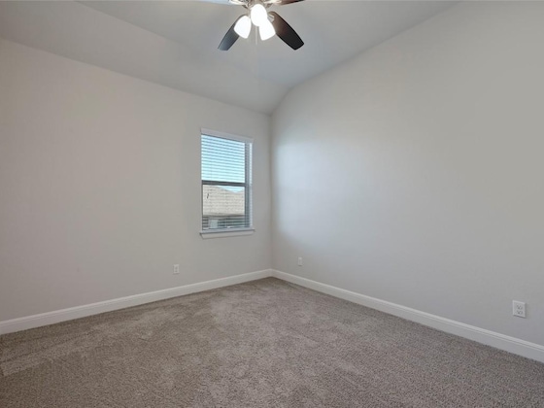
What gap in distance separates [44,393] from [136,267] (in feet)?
5.12

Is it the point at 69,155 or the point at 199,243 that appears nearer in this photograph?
the point at 69,155

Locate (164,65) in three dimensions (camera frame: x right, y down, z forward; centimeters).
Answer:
(-126, -161, 309)

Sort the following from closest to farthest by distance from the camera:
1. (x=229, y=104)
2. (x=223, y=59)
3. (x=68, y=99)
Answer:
(x=68, y=99) → (x=223, y=59) → (x=229, y=104)

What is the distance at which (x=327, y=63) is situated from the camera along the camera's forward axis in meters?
3.43

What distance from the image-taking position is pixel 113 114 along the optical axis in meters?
2.93

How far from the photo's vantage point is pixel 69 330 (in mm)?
2398

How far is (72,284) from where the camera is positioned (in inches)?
105

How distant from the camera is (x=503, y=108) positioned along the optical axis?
7.41 ft

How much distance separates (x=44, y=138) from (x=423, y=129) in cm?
368

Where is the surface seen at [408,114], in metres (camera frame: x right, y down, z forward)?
(1.37, -0.91, 2.83)

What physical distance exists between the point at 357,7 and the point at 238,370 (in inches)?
126

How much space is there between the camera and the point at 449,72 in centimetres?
255

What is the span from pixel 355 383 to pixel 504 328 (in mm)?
1399

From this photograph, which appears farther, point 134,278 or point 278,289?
point 278,289

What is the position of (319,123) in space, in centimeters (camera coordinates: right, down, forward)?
(62, -108, 371)

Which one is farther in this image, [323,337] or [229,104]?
[229,104]

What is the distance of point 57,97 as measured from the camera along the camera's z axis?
259 centimetres

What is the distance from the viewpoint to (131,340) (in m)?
2.26

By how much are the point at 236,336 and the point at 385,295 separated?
1678 millimetres

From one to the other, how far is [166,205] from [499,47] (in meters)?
3.55

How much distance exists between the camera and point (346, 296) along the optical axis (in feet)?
11.1

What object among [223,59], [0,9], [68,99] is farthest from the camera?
[223,59]
